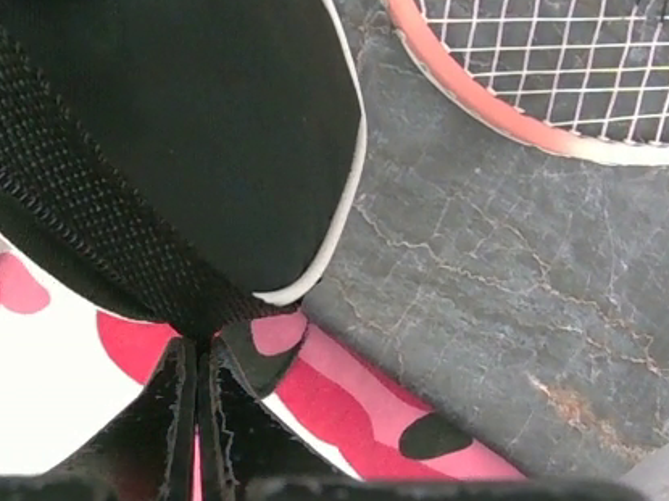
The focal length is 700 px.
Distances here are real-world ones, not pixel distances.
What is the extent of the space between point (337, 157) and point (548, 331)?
124mm

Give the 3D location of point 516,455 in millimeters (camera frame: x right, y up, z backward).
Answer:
(66, -77, -274)

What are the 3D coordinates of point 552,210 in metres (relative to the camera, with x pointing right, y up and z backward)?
(0.067, 0.013, -0.238)

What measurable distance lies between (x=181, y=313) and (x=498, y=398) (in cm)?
16.2

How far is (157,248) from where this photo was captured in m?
0.122

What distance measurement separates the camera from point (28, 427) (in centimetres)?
18.2

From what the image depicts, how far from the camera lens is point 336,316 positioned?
229 mm

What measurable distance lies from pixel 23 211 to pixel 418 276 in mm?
147

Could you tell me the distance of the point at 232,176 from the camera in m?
0.141

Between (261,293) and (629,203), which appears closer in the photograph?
(261,293)

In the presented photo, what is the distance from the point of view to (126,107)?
124 mm

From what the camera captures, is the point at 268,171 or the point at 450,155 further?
the point at 450,155

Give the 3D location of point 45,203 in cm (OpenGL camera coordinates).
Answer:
(-4.7, 0.8, -10.8)

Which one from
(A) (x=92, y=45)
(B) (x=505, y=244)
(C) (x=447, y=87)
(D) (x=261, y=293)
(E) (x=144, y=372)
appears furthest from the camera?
(B) (x=505, y=244)

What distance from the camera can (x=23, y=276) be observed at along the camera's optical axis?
16.8 centimetres

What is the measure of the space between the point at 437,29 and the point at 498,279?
0.277ft

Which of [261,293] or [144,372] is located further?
[144,372]

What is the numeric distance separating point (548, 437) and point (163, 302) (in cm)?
19.4

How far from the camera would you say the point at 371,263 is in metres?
0.225

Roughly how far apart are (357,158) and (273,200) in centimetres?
3.5

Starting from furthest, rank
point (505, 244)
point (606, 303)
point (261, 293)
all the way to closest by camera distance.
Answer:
point (606, 303)
point (505, 244)
point (261, 293)

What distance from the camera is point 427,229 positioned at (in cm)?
22.7

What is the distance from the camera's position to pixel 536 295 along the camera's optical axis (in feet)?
0.817
